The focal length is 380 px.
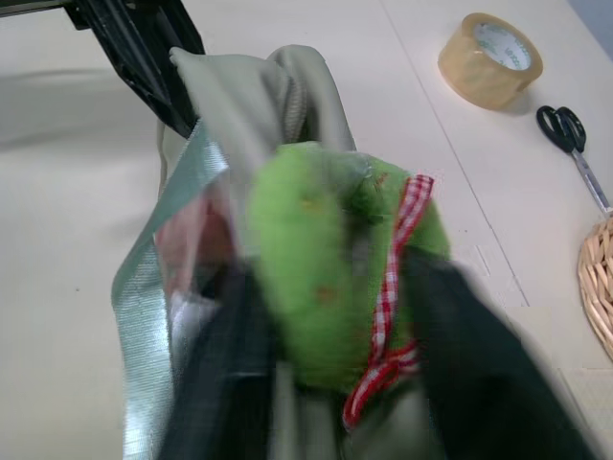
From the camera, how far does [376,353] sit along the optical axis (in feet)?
0.266

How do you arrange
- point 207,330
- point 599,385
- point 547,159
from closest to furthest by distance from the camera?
1. point 207,330
2. point 599,385
3. point 547,159

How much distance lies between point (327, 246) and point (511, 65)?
0.459 metres

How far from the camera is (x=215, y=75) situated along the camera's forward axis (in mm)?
123

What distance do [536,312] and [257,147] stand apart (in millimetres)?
303

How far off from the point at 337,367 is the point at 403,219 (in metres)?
0.038

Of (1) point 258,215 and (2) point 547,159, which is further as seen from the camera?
(2) point 547,159

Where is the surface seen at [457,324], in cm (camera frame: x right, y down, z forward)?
(2.8, 1.7, 6.9)

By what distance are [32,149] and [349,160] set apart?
256 millimetres

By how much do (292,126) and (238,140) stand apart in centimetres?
2.7

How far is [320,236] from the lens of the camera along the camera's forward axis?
2.99 inches

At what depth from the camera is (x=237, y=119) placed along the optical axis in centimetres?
11.4

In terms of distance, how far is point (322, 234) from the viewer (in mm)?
76

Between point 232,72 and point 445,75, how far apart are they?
0.370 m

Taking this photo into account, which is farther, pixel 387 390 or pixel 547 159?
pixel 547 159

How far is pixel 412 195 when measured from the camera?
0.096 metres

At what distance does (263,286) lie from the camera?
0.251 ft

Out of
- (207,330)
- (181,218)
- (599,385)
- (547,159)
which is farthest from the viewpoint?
(547,159)

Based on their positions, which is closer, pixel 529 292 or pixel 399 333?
pixel 399 333

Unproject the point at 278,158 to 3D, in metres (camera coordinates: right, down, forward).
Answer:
(-0.005, -0.015, 0.083)

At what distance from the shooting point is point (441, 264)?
0.275ft

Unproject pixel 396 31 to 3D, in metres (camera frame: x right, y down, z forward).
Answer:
(0.112, -0.235, 0.446)

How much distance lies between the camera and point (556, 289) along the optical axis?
32.5cm
